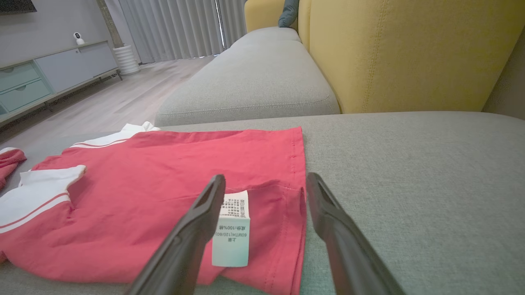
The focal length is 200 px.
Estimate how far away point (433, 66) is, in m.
0.40
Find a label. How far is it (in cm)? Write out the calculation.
Location: (231, 229)
Opposite edges: (229, 267), (232, 193)
Apparent size = sqrt((232 - 229)^2 + (267 - 193)^2) = 74 px
Actual size: about 5.5 cm
Distance from the camera = focal length * actual size / apparent size = 200 * 5.5 / 74 = 14.9 cm
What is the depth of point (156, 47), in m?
3.40
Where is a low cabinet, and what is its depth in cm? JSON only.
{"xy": [49, 74], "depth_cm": 180.0}
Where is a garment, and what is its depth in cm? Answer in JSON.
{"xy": [164, 184], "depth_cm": 24.4}
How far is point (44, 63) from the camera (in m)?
1.75
